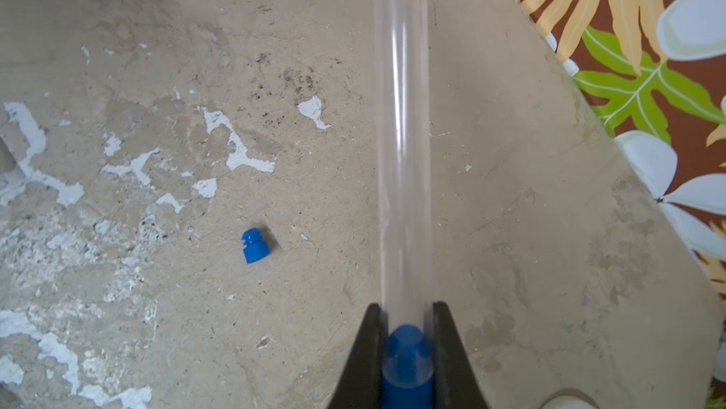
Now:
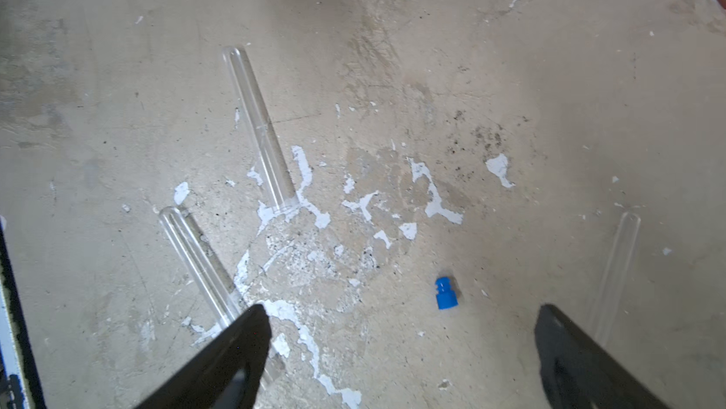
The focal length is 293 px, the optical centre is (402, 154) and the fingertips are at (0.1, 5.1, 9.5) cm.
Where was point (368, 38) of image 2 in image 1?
out of view
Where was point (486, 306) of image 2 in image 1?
[307, 250]
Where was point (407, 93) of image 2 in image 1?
[193, 34]
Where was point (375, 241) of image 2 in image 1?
[158, 207]
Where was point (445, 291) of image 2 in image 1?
[253, 243]
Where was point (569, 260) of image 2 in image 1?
[388, 189]
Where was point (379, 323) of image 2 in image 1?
[172, 300]
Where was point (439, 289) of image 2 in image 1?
[247, 242]
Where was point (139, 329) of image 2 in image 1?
out of view
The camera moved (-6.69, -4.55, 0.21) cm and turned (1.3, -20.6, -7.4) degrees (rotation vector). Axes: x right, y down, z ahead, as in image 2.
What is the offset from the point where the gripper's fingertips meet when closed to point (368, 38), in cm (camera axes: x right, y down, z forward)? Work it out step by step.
Match in image 1: out of view, so can't triangulate
Estimated depth ≈ 28.7 cm
Right of the camera ≈ -3.4 cm
Down from the camera ≈ -10.5 cm
From the fingertips = (right, down, depth) − fingertips = (-3.4, -10.5, 28.7) − (0.1, 5.1, 9.5) = (-3.5, -15.6, 19.2) cm
Would the fingertips close on that exact spot? no
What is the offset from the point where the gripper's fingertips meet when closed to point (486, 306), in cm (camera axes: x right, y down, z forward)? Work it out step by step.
Match in image 1: (307, 250)
Lens distortion: small
Without the rotation = (307, 250) rotated by (-1.3, 20.6, 7.4) degrees = (404, 246)
Disparity in x = 404 − 486 = -82 px
Pixels from centre = 404 − 402 = 2 px
Depth = (focal length × move right − pixels from centre × move ahead) / disparity = (293 × (-6.69) − 2 × 0.21) / (-82) = (-1960.17 − 0.42) / (-82) = -1960.59 / (-82) = 23.9 cm
Right of the camera ≈ 6.8 cm
Down from the camera ≈ 11.6 cm
From the fingertips = (right, down, depth) − fingertips = (6.8, 11.6, 23.9) − (0.1, 5.1, 9.5) = (6.7, 6.5, 14.4) cm
Would the fingertips close on that exact spot? no
